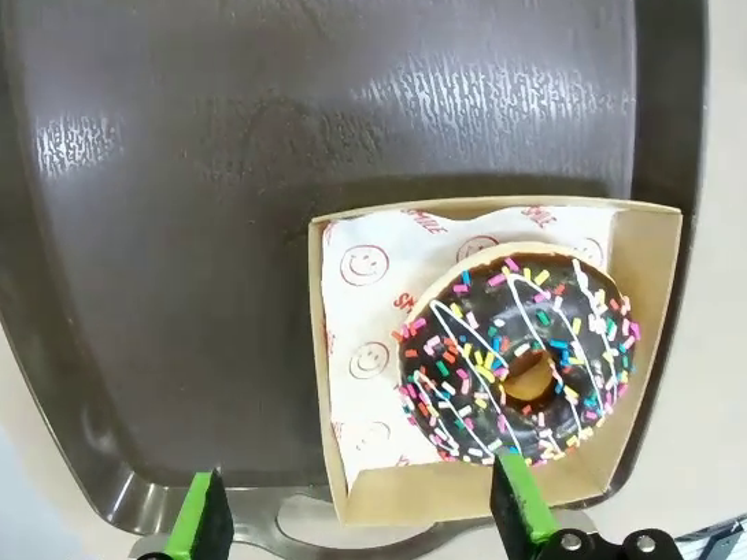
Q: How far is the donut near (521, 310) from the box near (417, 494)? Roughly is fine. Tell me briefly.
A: Roughly 11 centimetres in a straight line.
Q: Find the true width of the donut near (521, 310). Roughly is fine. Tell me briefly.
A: 9 centimetres wide.
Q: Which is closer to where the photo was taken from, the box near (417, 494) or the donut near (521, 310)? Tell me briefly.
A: Closer: the donut
